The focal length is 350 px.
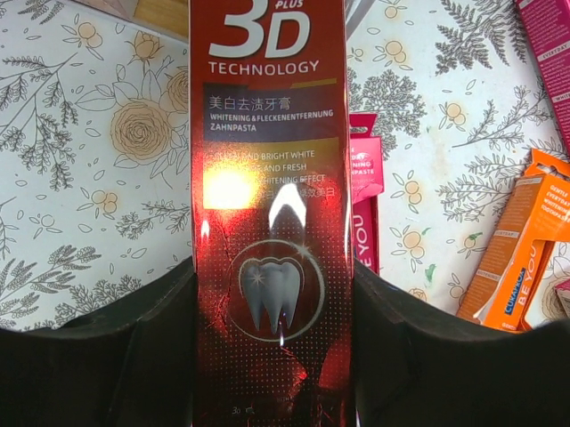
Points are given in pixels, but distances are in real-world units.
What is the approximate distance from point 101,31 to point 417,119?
0.712 ft

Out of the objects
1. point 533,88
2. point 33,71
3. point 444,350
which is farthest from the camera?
point 533,88

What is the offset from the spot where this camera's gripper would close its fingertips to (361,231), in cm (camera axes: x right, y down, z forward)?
(5.3, -0.9, 6.7)

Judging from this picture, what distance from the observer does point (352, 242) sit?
0.114 meters

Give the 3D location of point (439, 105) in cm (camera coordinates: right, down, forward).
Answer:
(11.2, -7.7, 24.0)

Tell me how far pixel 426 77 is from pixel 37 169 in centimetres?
26.6

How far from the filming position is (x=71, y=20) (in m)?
0.221

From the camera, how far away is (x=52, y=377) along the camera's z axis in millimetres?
48

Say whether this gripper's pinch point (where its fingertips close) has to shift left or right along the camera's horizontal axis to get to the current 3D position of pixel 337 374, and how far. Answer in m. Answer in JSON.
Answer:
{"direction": "right", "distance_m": 0.020}

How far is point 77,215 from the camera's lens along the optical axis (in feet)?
0.746

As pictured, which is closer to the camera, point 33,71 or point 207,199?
point 207,199

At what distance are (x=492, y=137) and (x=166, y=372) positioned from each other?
0.256 meters

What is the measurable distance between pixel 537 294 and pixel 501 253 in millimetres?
60

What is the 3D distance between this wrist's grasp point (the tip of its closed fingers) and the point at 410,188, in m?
0.136

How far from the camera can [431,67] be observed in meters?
0.238

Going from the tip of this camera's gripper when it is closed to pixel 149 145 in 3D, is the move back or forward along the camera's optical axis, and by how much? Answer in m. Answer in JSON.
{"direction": "forward", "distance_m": 0.079}

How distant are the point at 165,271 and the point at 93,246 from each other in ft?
0.163

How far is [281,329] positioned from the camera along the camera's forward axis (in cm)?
10.9

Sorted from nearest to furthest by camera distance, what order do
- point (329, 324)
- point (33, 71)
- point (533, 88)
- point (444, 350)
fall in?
point (444, 350) < point (329, 324) < point (33, 71) < point (533, 88)

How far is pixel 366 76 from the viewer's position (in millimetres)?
235

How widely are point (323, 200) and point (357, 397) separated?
0.207ft

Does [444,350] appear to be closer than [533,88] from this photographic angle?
Yes

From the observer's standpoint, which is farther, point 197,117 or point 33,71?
point 33,71

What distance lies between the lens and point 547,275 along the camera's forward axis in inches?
9.90

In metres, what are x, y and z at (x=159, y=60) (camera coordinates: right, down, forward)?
(-0.077, -0.102, 0.226)

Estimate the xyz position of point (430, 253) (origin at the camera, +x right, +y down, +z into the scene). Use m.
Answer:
(0.107, 0.026, 0.245)

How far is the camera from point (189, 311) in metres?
0.106
